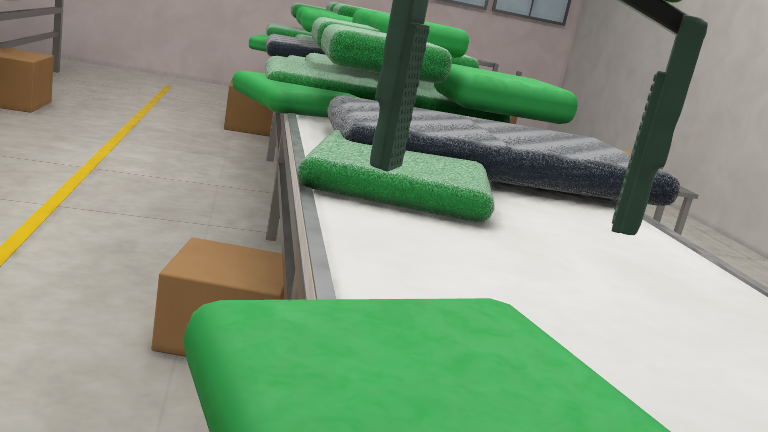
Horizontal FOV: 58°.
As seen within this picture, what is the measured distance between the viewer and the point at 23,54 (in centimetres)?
560.1

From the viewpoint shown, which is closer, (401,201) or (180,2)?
(401,201)

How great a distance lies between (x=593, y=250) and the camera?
1627 mm

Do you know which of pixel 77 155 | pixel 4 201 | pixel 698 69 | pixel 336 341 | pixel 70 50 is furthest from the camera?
pixel 70 50

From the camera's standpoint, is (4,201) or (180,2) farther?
(180,2)

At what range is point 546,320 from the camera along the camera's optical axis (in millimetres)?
1165

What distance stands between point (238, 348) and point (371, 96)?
224.5 centimetres

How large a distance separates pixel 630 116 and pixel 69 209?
6.038 m

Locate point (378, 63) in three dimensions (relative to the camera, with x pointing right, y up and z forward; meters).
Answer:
(-0.019, 0.534, 2.440)

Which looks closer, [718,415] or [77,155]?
[718,415]

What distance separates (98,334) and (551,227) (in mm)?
1659

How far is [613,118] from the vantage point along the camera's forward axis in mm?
8025

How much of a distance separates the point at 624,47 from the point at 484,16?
1909 millimetres

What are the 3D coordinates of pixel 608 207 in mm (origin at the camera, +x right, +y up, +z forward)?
(680, 26, 2112)

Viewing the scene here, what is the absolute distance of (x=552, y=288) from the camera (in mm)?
1322

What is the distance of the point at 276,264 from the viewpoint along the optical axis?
103.26 inches

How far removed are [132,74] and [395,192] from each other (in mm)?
7458

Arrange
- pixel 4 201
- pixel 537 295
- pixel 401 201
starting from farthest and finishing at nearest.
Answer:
pixel 4 201
pixel 401 201
pixel 537 295

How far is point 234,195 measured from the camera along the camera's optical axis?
4391mm

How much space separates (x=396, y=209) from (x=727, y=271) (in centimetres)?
80.5

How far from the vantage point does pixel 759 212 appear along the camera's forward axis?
558.7cm

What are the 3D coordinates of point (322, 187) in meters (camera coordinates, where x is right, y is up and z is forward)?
(-0.145, 0.067, 1.643)

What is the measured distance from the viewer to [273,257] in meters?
2.685
